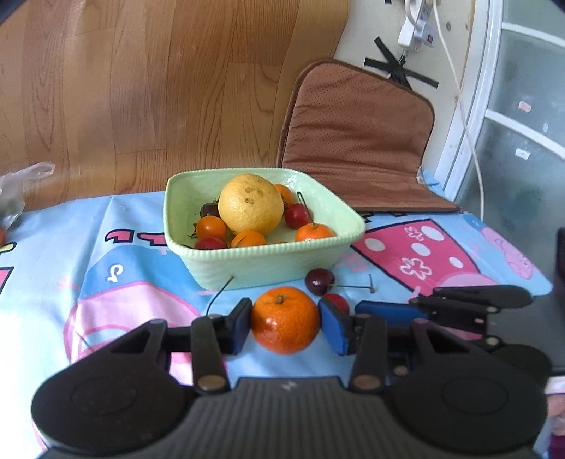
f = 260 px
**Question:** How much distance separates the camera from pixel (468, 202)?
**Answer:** 0.587 m

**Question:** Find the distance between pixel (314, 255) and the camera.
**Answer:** 0.211 m

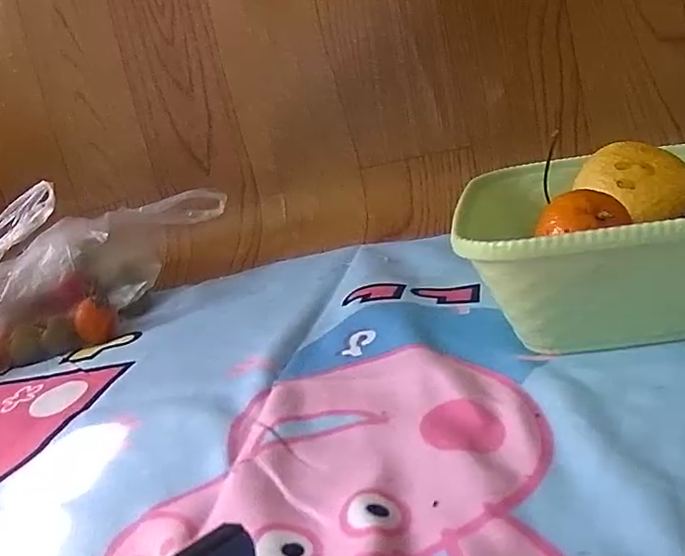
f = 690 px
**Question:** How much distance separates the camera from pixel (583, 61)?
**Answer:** 0.481 m

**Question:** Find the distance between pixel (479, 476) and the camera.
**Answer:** 0.207 m

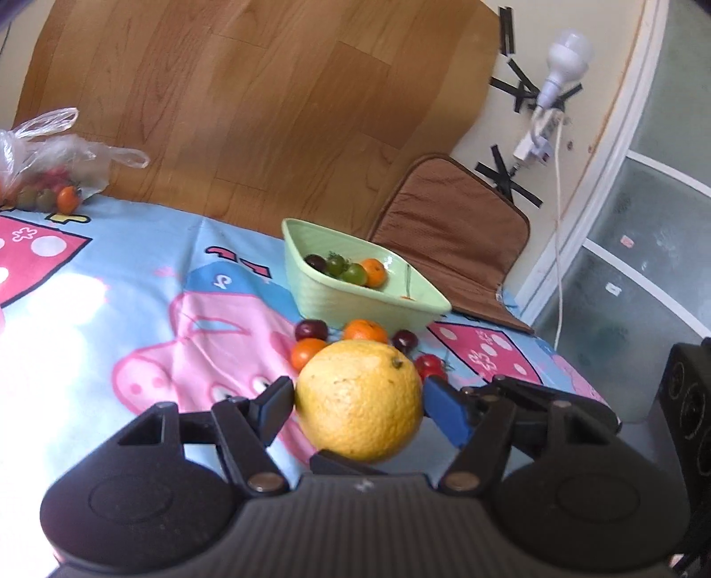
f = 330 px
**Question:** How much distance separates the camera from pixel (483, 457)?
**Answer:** 0.067 m

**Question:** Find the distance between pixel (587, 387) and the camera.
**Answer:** 0.509 m

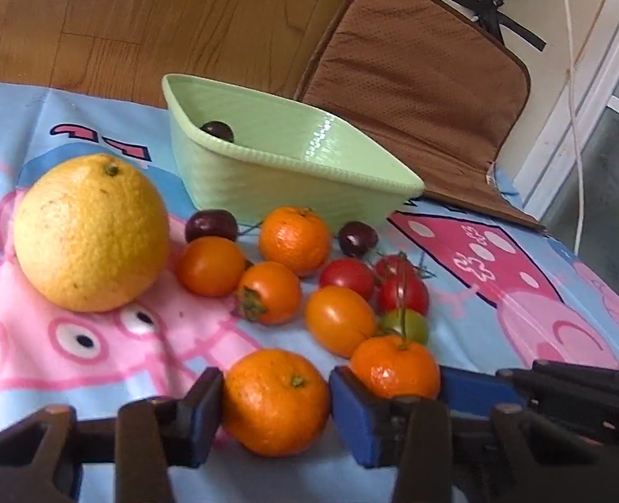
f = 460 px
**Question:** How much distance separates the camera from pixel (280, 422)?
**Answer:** 0.128 m

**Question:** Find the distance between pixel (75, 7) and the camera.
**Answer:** 0.382 m

